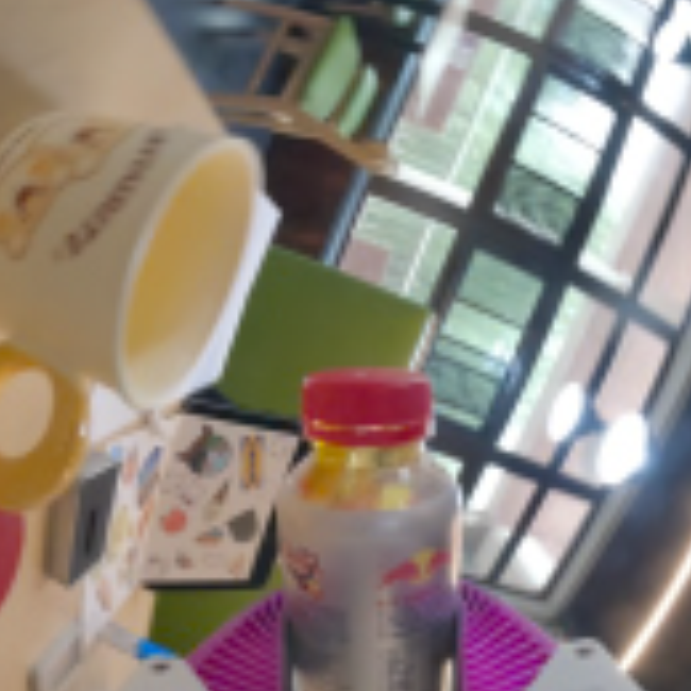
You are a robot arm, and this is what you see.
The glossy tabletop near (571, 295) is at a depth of 2804 mm.
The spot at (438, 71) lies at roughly 2063 mm from the camera.
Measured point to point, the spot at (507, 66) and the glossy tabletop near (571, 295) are 1653 mm apart.
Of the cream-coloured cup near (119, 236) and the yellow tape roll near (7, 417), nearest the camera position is the cream-coloured cup.
